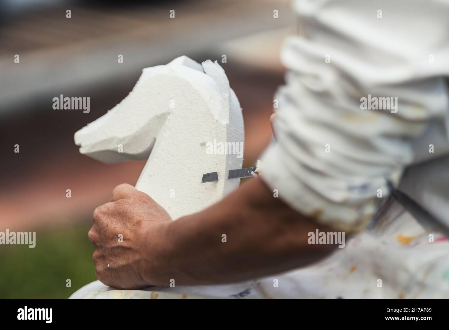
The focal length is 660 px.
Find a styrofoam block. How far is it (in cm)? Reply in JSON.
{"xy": [173, 133], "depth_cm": 69.2}
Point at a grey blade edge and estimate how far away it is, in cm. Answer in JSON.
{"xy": [230, 175], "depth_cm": 67.9}
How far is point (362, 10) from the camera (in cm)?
42.8
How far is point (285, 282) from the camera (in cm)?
54.7
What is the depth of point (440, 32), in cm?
42.4
